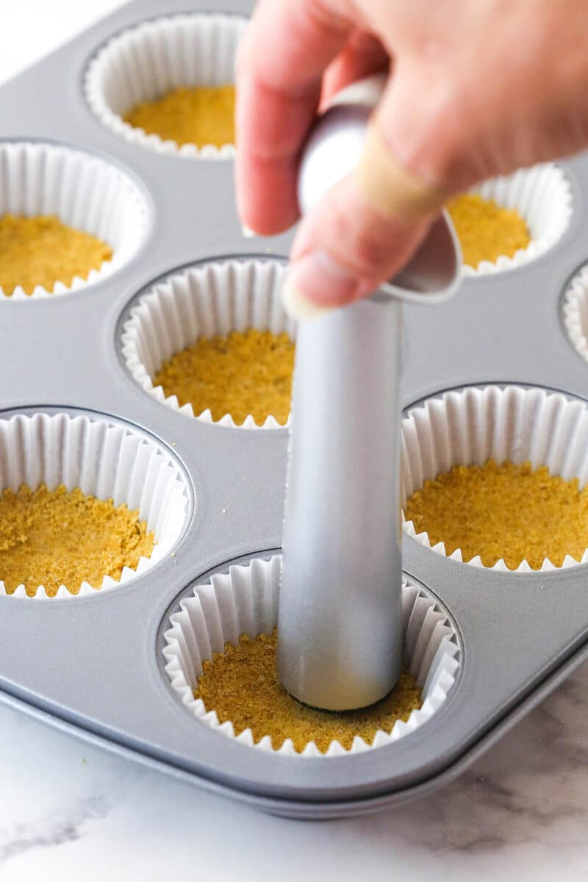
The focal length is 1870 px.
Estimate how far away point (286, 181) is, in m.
0.374
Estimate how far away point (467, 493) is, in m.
0.508
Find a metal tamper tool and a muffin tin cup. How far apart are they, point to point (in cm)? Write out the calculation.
Metal tamper tool: at (348, 457), depth ~ 39.5 cm
Muffin tin cup: at (259, 616), depth ~ 45.7 cm
Gap across the image ~ 4.4 cm
Depth gap = 45.7 - 39.5 = 6.2 cm
Straight-line distance = sqrt(gap across the image**2 + depth gap**2) = sqrt(4.4**2 + 6.2**2) = 7.6 cm
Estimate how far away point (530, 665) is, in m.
0.421
